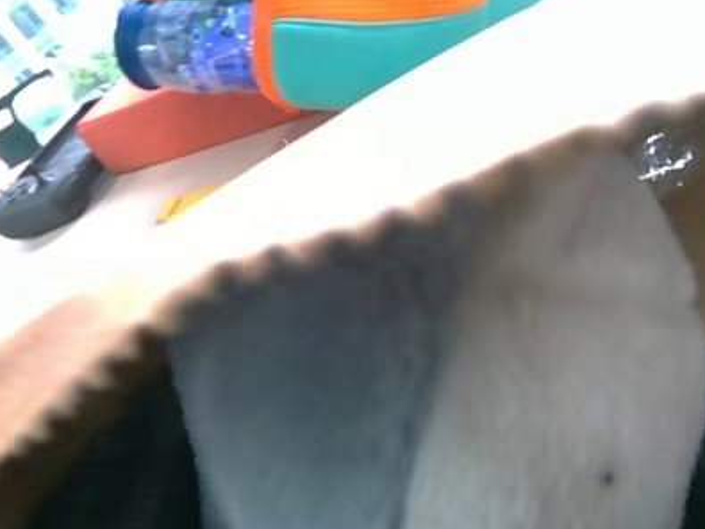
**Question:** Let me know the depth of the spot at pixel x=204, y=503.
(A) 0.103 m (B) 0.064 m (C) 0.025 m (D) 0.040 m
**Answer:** B

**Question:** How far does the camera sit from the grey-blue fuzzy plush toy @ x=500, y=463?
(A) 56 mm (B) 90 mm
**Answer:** A

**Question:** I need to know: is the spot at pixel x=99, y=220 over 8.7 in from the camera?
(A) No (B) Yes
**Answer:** B

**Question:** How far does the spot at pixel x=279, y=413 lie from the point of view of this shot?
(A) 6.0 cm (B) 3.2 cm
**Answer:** A

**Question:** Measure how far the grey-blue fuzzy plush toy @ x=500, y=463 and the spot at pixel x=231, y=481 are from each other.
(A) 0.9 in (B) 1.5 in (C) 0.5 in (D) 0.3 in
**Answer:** A

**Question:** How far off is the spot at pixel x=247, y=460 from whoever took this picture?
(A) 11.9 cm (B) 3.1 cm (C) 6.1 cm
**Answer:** C

